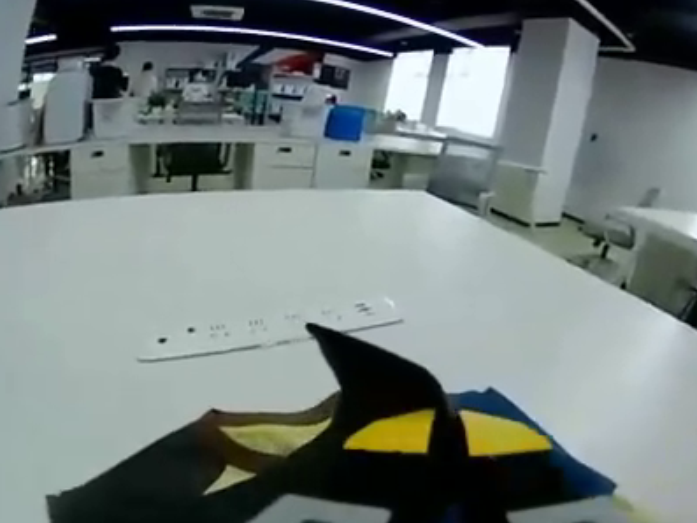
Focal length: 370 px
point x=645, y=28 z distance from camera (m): 2.48
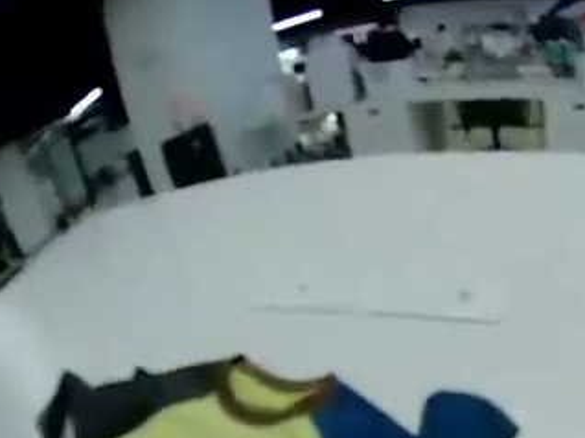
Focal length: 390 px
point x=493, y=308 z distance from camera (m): 0.34
